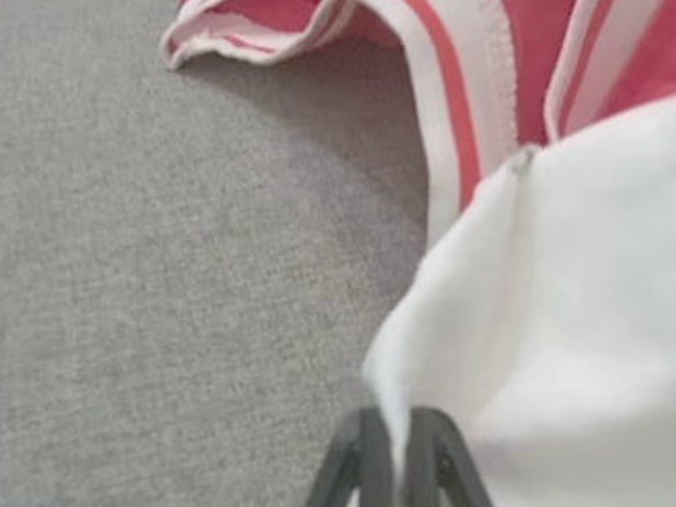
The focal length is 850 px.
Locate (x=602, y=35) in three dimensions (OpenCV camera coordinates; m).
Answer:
(0.046, -0.038, 0.151)

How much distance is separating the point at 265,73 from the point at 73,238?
0.222ft

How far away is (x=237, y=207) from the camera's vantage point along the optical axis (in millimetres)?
174

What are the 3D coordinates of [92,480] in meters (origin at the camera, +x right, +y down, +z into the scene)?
(-0.037, 0.034, 0.128)

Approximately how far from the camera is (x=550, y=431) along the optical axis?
102 mm

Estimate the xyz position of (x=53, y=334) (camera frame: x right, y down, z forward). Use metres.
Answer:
(-0.049, 0.014, 0.151)

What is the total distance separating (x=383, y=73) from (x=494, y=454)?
0.124m

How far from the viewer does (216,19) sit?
217 mm

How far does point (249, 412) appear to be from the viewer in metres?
0.135

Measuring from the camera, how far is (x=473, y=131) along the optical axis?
12.9 cm

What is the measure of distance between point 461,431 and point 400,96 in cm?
12.0

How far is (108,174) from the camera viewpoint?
0.186 m

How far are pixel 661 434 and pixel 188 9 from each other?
16.7 cm

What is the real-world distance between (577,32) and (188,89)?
9.9 centimetres

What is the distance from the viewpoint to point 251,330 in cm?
14.8

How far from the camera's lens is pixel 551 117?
14.1 centimetres

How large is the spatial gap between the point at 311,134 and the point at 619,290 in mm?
100

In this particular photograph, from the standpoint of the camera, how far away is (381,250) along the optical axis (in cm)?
16.0
